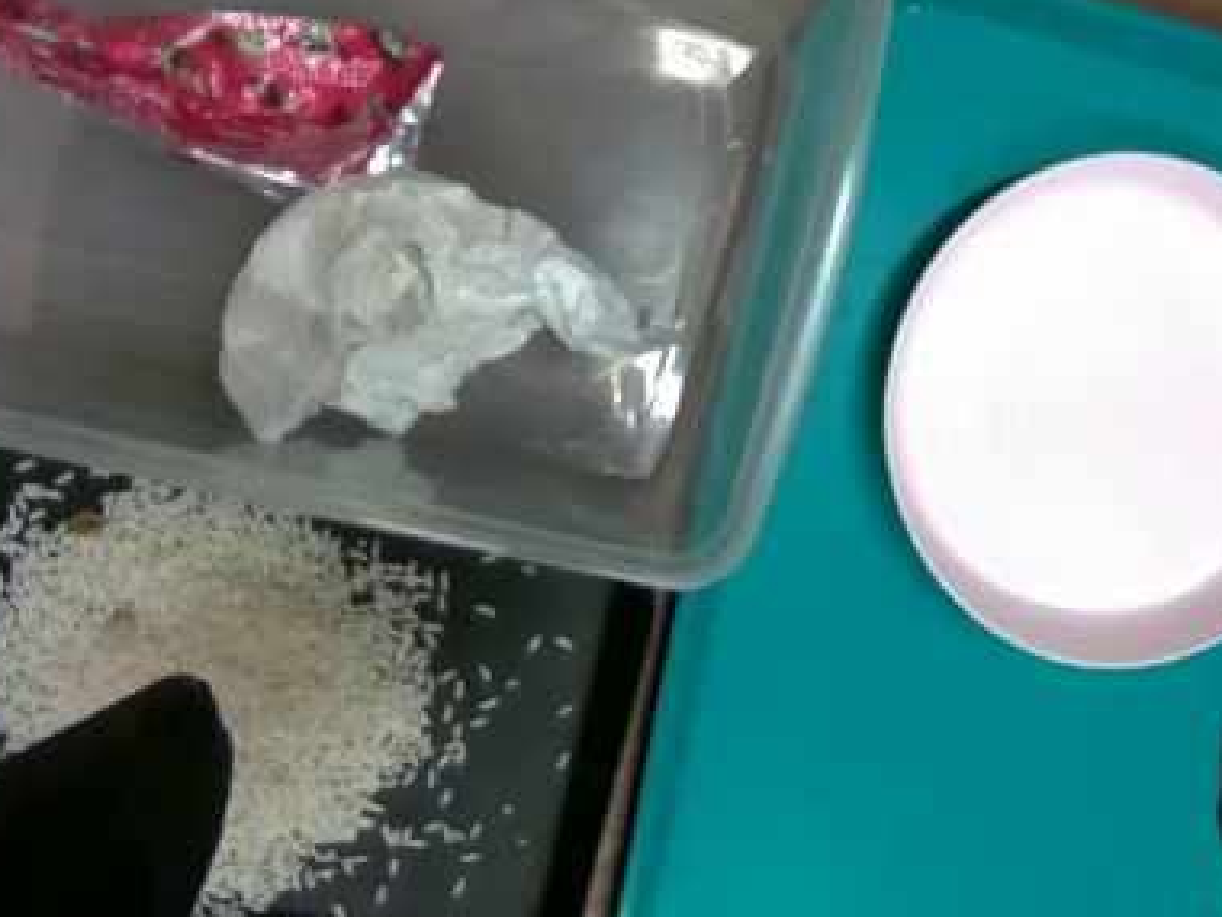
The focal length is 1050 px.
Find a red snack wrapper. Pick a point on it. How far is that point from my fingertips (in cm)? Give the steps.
Where the fingertips would meet: at (721, 736), depth ~ 9.5 cm
Red snack wrapper: at (287, 101), depth ~ 32.7 cm
Forward = object depth - fingertip depth = 32.7 - 9.5 = 23.2 cm
Right of the fingertips ~ -13.9 cm
Down from the fingertips ~ -11.7 cm
Total distance = sqrt(forward**2 + right**2 + down**2) = sqrt(23.2**2 + (-13.9)**2 + (-11.7)**2) = 29.5 cm
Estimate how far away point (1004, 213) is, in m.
0.37
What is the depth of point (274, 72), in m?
0.33
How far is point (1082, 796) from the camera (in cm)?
40.3
